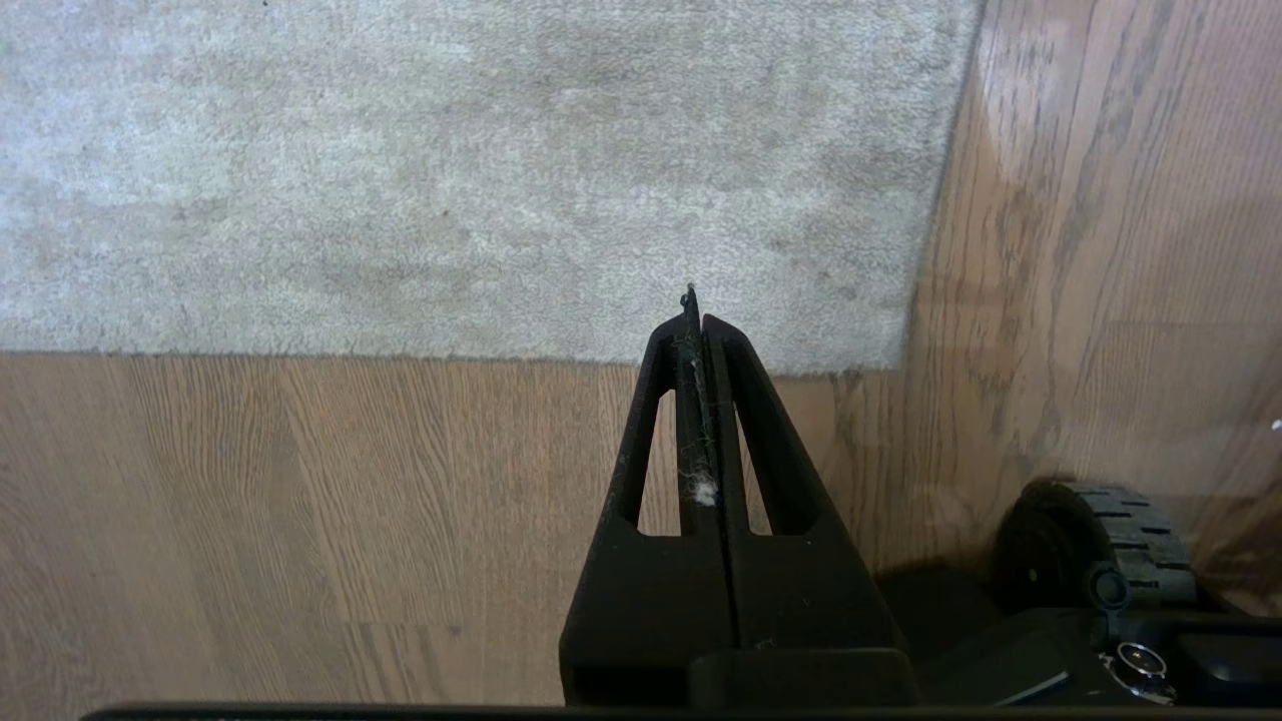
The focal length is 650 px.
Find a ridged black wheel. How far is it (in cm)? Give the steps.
Location: (1075, 527)
Opposite edges: (996, 547), (1179, 540)
Size in the image = √((1179 - 996)² + (547 - 540)²) = 183 px
Real size ≈ 13.4 cm
Distance from the camera = focal length × real size / size in the image = 650 × 13.4 / 183 = 47.6 cm
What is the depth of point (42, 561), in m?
0.630
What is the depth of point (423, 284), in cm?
47.0
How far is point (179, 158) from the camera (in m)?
0.438
